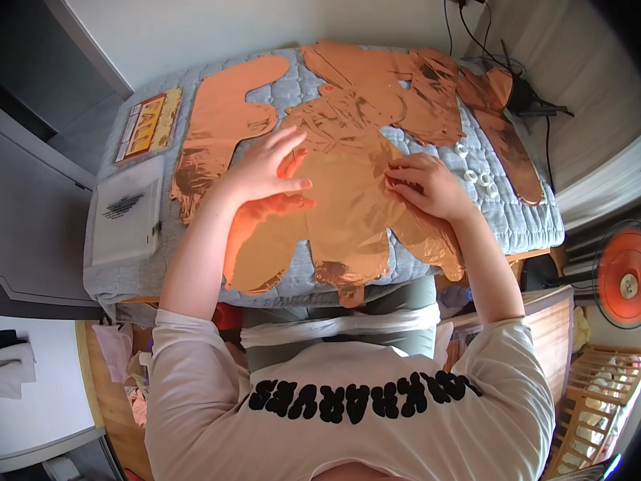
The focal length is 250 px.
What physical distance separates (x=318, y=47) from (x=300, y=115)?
270 mm

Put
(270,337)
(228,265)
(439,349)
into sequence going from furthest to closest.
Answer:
1. (439,349)
2. (270,337)
3. (228,265)

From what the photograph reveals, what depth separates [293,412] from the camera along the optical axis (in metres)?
0.242

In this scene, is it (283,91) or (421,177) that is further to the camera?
(283,91)

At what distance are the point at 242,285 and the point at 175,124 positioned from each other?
15.87 inches

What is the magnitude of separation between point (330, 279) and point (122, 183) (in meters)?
0.477

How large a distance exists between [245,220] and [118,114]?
1.842 ft

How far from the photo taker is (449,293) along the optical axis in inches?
39.43

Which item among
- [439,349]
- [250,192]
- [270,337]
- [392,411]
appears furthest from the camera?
[439,349]

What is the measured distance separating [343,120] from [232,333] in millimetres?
587

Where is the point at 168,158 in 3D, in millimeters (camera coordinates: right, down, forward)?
(-313, -175, 425)

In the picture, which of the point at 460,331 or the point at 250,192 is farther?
the point at 460,331

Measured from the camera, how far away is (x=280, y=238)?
1.281 feet

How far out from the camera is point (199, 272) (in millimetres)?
330

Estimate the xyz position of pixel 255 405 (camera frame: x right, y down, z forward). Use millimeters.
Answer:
(-78, 206, 251)

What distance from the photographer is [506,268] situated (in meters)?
0.335

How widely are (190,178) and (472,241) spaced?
1.667ft

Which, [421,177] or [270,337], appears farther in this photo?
[270,337]

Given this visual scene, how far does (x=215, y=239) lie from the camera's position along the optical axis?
33.3cm

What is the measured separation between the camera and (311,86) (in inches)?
18.31

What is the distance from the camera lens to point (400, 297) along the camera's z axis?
1.837 ft

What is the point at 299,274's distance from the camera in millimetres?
381

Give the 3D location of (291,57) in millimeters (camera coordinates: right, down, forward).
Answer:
(-64, -457, 490)
